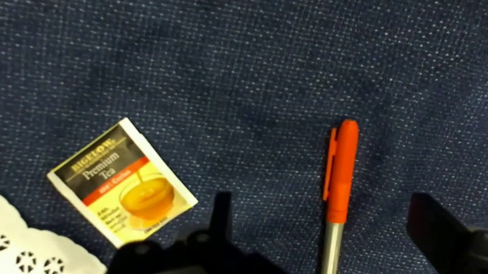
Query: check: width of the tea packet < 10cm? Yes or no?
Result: Yes
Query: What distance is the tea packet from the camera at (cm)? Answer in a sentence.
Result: The range from the camera to the tea packet is 19cm.
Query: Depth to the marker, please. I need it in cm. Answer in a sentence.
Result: From the viewpoint of this photo, the marker is 20cm away.
